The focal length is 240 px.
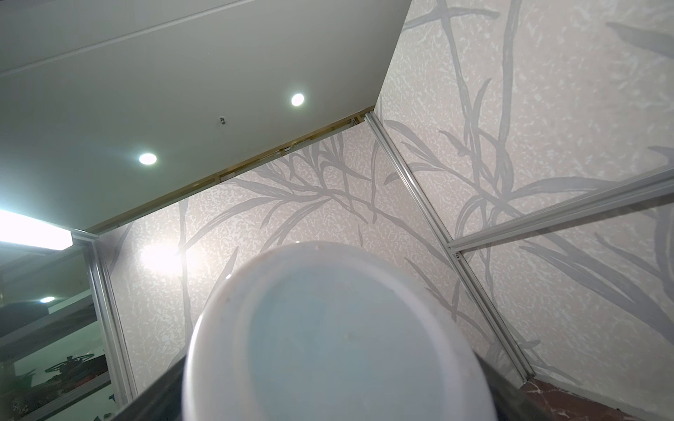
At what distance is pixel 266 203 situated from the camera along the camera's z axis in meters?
0.818

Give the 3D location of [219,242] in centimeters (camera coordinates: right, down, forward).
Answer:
(-35.7, 9.3, 77.3)

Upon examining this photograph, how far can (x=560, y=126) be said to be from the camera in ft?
1.355

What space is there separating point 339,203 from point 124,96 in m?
1.479

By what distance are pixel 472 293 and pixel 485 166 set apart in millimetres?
406

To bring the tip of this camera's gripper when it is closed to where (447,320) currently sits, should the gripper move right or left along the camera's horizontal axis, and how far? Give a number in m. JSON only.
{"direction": "right", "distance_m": 0.040}

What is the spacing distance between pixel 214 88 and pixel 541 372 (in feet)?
6.657

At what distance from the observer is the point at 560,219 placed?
434mm

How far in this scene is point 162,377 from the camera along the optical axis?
0.072m

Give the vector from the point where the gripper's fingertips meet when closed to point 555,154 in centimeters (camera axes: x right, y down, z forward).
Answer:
(41.8, -15.0, 34.3)

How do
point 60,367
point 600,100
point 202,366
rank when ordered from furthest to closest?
point 60,367 > point 600,100 > point 202,366

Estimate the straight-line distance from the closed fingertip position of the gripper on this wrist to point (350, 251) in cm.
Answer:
3.6

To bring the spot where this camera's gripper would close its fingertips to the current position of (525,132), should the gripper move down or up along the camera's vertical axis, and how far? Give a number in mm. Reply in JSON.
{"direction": "up", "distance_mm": 196}

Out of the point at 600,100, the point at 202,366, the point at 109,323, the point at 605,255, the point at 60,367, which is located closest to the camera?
the point at 202,366

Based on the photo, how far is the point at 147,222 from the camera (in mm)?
772

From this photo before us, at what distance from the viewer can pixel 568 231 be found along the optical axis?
469mm

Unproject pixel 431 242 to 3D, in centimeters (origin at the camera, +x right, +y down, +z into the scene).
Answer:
(35.5, 9.9, 81.6)

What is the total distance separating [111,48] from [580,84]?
1768 mm

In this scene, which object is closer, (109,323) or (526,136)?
(526,136)

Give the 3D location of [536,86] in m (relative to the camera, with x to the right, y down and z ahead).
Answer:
(0.370, -0.208, 0.421)

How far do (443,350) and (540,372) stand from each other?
0.909 m

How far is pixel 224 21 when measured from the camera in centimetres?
127.8

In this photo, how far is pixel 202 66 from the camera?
1427 mm

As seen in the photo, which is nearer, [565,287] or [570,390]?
[565,287]

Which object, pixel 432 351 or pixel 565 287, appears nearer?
pixel 432 351

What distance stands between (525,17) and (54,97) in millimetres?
1975

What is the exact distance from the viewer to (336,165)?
87.4cm
